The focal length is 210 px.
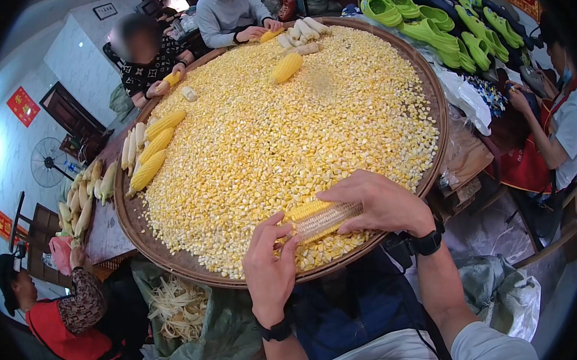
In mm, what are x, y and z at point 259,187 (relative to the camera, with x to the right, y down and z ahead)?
(-65, 16, 458)

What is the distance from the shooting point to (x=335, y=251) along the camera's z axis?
0.33m

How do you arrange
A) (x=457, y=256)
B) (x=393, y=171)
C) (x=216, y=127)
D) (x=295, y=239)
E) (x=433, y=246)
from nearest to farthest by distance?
(x=433, y=246) → (x=295, y=239) → (x=393, y=171) → (x=216, y=127) → (x=457, y=256)

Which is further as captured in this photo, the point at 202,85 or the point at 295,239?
the point at 202,85

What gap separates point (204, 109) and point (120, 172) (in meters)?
0.45

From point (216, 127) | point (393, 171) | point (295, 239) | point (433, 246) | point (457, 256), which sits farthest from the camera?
point (457, 256)

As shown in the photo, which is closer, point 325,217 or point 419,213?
point 419,213

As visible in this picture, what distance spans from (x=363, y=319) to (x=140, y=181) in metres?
0.79

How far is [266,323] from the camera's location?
0.25 metres

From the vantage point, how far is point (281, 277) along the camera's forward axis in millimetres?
271

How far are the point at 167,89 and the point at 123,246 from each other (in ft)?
2.45

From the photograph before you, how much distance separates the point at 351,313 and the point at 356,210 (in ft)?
1.06

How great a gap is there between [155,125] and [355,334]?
911 millimetres

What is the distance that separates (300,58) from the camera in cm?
60.9

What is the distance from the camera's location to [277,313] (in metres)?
0.26

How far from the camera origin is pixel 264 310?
0.845ft

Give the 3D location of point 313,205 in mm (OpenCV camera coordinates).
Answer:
(42, 42, 339)

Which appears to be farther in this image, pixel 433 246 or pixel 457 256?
pixel 457 256

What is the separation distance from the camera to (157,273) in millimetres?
680

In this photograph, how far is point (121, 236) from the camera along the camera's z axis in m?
0.57

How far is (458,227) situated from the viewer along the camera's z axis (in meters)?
0.74

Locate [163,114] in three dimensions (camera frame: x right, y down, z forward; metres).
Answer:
(-0.567, -0.301, 0.775)

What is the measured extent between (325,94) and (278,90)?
0.481 feet
